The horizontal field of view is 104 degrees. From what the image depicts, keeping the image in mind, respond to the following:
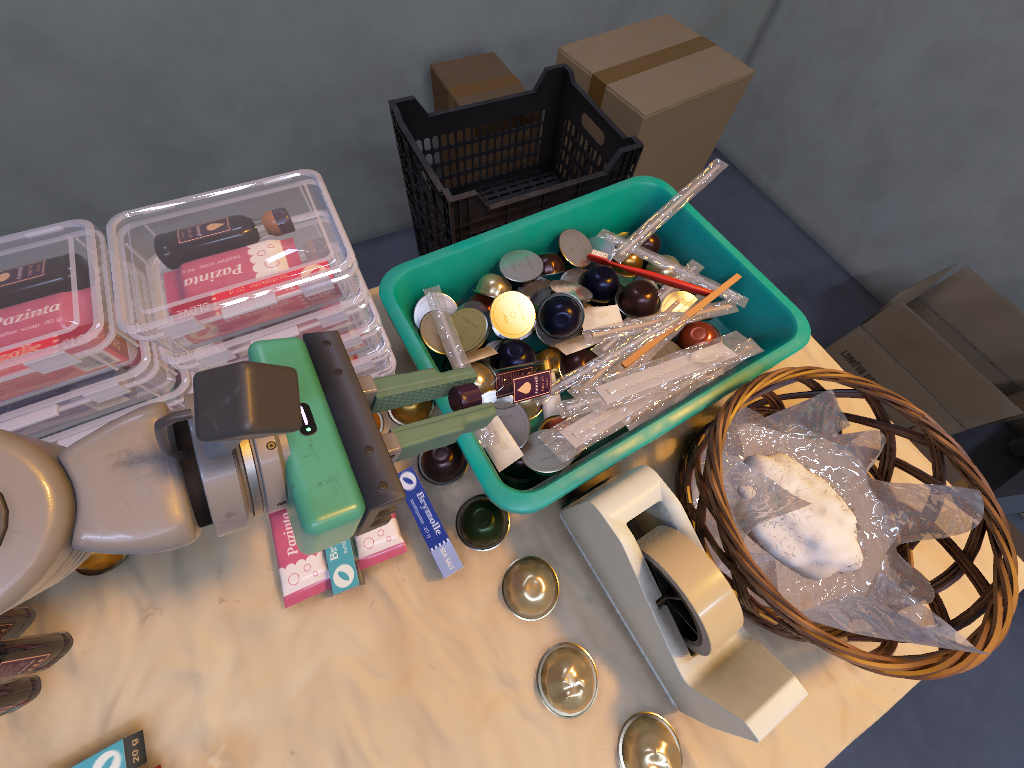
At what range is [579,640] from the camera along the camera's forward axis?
1.240ft

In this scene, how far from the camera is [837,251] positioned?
1642 millimetres

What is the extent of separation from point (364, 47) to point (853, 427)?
4.437ft

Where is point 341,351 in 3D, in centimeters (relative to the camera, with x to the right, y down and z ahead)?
(-10.0, -1.9, 23.3)

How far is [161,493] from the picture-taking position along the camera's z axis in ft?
0.52

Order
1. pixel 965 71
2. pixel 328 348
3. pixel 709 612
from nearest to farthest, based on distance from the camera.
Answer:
pixel 328 348, pixel 709 612, pixel 965 71

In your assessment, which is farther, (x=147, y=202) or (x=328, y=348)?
(x=147, y=202)

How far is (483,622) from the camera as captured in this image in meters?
0.38

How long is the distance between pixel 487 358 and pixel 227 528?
0.32 metres

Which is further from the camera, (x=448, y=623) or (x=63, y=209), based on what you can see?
(x=63, y=209)

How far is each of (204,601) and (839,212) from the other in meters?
2.18

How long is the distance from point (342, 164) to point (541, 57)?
2.366 ft

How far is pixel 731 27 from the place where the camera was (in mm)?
1506

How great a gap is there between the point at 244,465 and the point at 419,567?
266mm

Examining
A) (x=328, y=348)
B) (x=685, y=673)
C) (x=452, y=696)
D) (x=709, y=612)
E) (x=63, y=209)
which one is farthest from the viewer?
(x=63, y=209)

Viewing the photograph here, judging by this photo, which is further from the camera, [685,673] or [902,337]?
[902,337]

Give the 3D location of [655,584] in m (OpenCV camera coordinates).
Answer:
(0.115, 0.161, 0.320)

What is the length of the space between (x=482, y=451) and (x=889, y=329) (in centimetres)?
137.9

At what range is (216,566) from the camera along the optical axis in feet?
1.26

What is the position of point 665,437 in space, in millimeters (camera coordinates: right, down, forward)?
(182, 64, 473)

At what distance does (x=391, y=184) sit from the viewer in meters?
1.40

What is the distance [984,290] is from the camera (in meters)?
1.15

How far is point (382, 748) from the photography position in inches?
13.19
